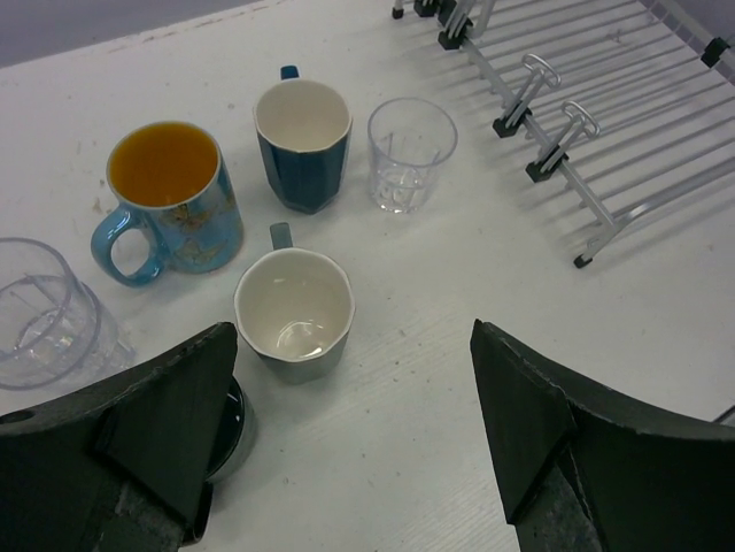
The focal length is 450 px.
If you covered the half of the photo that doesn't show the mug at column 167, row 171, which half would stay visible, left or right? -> left
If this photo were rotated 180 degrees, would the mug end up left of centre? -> no
